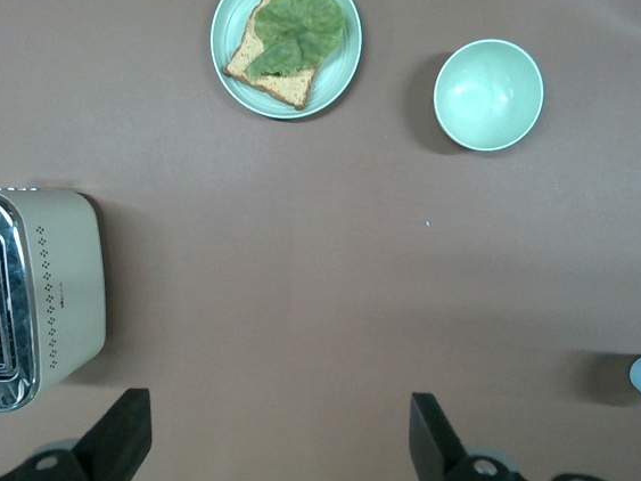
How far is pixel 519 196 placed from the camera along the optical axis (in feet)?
2.034

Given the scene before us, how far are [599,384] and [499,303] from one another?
0.194 meters

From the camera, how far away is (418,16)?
1.959 ft

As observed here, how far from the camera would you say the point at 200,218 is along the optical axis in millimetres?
629

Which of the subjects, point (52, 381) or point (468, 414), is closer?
point (52, 381)

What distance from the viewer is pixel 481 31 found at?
23.54 inches

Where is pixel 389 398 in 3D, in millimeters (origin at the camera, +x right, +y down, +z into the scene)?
(103, 235, 653)

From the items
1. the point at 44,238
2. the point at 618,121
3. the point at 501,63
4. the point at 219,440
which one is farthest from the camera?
the point at 219,440

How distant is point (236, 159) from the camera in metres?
0.619

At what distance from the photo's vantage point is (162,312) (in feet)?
2.115

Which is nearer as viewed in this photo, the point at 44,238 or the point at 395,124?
the point at 44,238

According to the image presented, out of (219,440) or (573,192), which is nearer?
(573,192)

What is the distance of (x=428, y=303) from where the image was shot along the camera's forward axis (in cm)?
63.7

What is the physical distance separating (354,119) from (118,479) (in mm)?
552

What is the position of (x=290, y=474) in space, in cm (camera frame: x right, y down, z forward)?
(-4.6, 36.1, 66.9)

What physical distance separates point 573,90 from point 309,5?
0.371 meters

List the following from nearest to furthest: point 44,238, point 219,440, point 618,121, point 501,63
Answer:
point 44,238
point 501,63
point 618,121
point 219,440

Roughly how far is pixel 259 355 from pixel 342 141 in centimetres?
33.1

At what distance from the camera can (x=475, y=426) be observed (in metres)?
0.656

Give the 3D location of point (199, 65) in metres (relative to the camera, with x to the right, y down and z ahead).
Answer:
(-0.167, -0.241, 0.606)

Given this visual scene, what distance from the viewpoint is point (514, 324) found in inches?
25.16

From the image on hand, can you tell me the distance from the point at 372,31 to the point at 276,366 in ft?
1.610

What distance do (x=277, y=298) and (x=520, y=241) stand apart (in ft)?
1.165
